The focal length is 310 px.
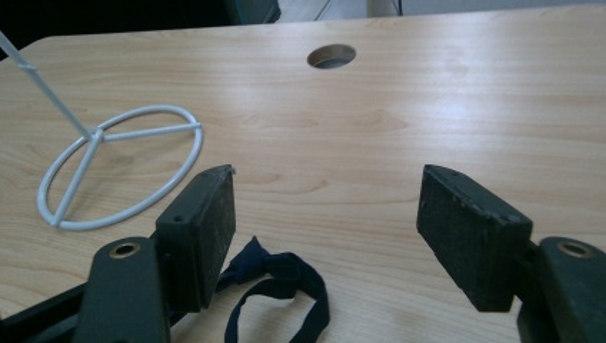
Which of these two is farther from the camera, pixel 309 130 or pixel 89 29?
pixel 89 29

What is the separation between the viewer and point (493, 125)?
21.2 centimetres

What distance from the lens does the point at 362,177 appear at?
0.202 m

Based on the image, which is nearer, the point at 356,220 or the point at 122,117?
the point at 356,220

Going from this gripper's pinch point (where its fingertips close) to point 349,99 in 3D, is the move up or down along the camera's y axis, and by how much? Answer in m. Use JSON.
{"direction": "up", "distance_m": 0.067}

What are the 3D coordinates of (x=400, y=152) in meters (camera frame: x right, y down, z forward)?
(0.067, -0.013, 0.211)

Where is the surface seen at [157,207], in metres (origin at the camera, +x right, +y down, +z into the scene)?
(-0.101, 0.026, 0.216)

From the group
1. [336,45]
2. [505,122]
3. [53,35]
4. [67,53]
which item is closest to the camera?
[505,122]

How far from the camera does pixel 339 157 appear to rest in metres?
0.217

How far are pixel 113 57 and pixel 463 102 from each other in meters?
0.434

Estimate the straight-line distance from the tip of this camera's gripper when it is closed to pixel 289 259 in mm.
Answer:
70

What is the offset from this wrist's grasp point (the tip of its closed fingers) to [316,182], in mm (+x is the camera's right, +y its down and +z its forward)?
(1, 1, 94)

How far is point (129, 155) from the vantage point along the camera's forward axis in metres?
0.263

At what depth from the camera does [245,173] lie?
8.79 inches

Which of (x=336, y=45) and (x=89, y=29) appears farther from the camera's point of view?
(x=89, y=29)

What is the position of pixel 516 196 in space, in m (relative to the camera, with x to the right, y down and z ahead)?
(0.120, 0.014, 0.173)

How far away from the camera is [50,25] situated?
3.600ft

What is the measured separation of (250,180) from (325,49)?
18.7 cm

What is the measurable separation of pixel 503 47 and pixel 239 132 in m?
0.241

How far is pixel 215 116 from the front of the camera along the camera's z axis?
279 mm

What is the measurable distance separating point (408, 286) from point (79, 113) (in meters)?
0.360

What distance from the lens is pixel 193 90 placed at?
1.041 feet

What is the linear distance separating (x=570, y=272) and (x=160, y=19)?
4.885 feet

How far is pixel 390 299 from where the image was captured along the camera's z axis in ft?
0.490

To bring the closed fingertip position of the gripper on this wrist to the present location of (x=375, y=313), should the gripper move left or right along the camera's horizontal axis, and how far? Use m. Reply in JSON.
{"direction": "right", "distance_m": 0.026}

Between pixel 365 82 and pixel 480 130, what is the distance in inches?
4.08

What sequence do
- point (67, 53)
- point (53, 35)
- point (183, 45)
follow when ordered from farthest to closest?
point (53, 35) > point (67, 53) > point (183, 45)
